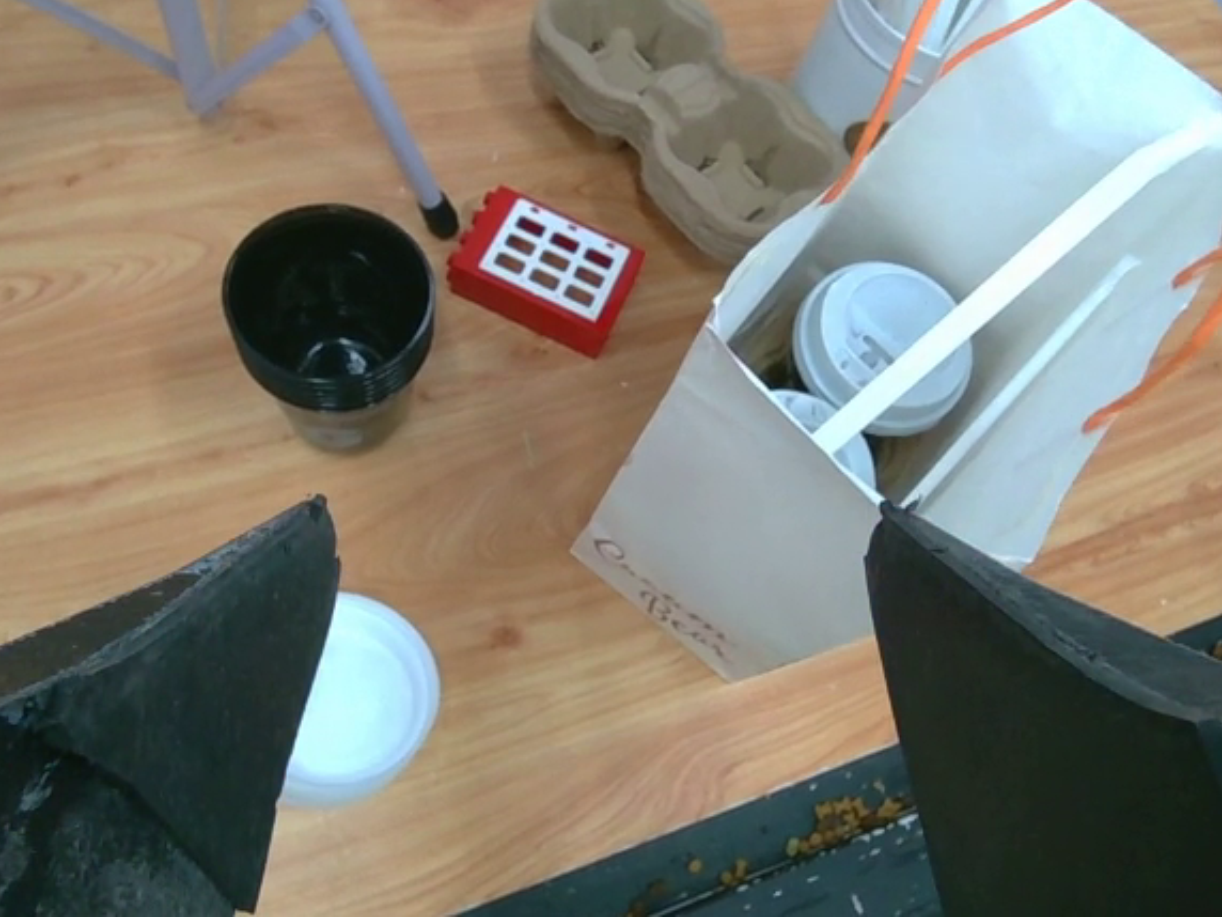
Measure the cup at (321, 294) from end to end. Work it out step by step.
True size ≈ 9.9 cm
Edges: (264, 223), (407, 399)
Apparent size = √((407 - 264)² + (399 - 223)²) = 227 px
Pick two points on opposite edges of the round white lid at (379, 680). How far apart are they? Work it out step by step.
True size ≈ 8.5 cm
Edges: (344, 802), (399, 614)
Apparent size = √((399 - 344)² + (802 - 614)²) = 196 px
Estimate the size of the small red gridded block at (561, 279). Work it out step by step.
True size ≈ 9.8 cm
Edges: (465, 233), (620, 307)
Apparent size = √((620 - 465)² + (307 - 233)²) = 172 px
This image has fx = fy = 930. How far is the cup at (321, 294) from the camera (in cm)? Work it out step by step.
Depth = focal length × true size / apparent size = 930 × 9.9 / 227 = 40.6 cm
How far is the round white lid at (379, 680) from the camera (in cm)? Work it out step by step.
Depth = focal length × true size / apparent size = 930 × 8.5 / 196 = 40.3 cm
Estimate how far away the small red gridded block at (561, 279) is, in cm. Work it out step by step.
Depth = focal length × true size / apparent size = 930 × 9.8 / 172 = 53.0 cm
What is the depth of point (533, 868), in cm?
43.7
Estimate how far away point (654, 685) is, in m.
0.481
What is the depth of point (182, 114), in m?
0.560
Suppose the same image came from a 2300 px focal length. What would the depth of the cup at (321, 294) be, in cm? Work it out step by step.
Depth = focal length × true size / apparent size = 2300 × 9.9 / 227 = 100.3 cm
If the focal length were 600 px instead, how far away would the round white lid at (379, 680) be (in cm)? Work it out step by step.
Depth = focal length × true size / apparent size = 600 × 8.5 / 196 = 26.0 cm
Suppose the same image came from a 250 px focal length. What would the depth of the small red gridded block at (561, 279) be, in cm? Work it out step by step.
Depth = focal length × true size / apparent size = 250 × 9.8 / 172 = 14.2 cm
